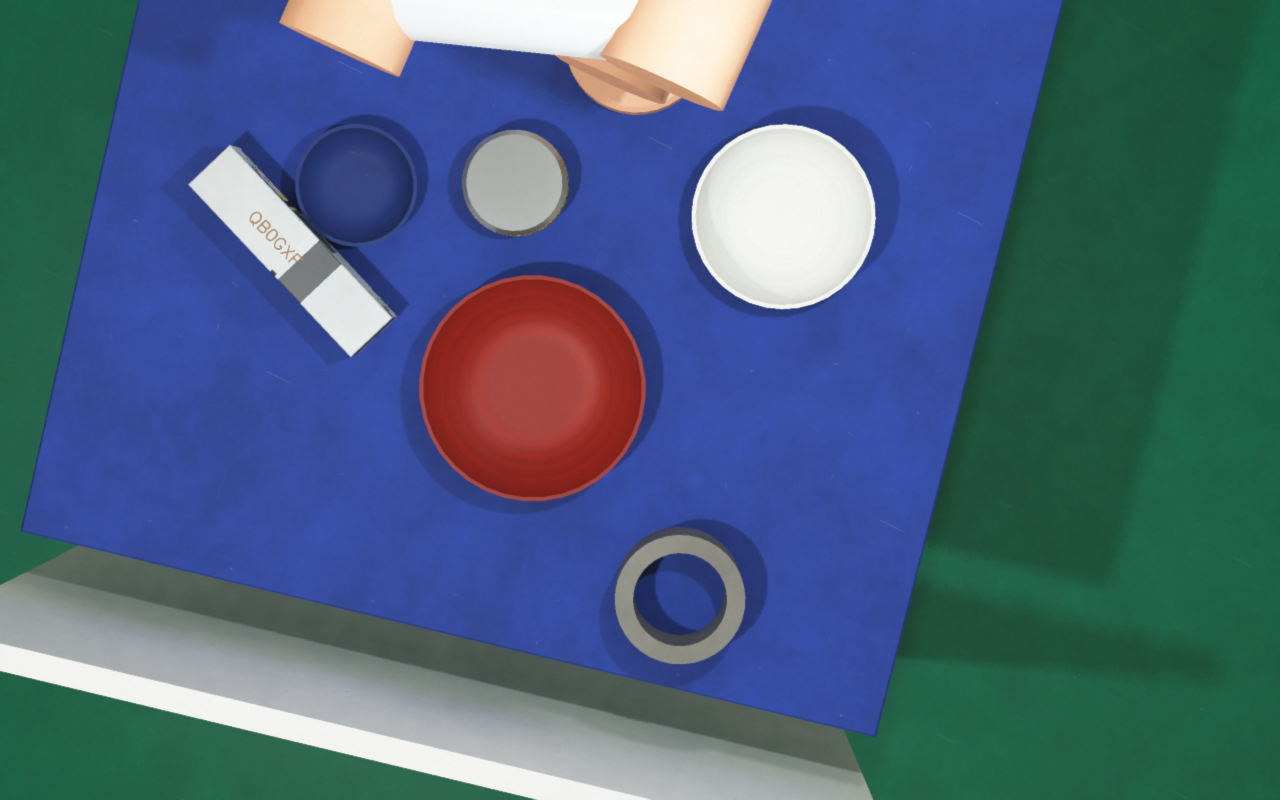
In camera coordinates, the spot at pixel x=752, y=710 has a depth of 1.87 meters.
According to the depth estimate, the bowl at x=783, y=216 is 1.60 meters from the camera.
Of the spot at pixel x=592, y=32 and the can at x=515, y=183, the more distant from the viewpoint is the can at x=515, y=183.
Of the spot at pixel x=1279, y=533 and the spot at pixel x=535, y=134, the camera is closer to the spot at pixel x=535, y=134.
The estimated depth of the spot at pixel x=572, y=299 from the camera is 1.59 meters.
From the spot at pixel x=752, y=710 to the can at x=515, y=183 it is 0.59 meters.
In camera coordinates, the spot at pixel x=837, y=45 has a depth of 1.60 meters.
